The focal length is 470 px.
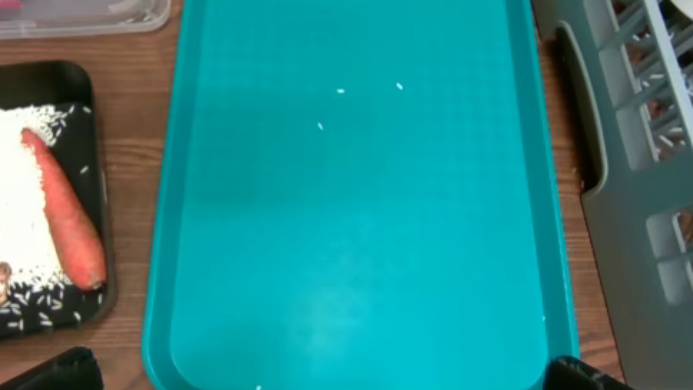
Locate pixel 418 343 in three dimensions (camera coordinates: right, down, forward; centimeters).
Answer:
(5.1, 10.6, 33.3)

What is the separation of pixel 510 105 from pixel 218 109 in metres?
0.247

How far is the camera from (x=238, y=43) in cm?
38.6

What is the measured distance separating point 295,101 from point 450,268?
7.06 inches

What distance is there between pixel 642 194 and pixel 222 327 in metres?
0.311

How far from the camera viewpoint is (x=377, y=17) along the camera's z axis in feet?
1.370

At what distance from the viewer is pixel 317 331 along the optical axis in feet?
1.062

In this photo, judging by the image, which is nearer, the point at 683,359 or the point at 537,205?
the point at 683,359

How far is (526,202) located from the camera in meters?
0.383

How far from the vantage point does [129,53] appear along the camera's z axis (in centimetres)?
37.3

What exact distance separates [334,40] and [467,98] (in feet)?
0.407

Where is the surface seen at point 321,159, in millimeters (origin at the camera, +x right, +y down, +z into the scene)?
(-20, -27, 365)

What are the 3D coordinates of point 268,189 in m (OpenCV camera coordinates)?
(-0.059, -0.004, 0.350)

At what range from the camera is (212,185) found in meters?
0.345

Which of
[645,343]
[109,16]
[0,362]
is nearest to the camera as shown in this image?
[0,362]

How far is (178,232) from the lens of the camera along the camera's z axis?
1.077 ft

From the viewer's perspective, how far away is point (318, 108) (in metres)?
0.379

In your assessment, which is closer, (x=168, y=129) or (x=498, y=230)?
(x=168, y=129)

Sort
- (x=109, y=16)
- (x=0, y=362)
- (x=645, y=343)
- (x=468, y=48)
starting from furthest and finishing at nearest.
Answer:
(x=468, y=48)
(x=109, y=16)
(x=645, y=343)
(x=0, y=362)

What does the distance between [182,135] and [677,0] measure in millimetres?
423

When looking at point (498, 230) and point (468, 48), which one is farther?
point (468, 48)

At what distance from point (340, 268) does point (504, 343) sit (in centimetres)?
13.2

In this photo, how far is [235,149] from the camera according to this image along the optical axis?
356 mm
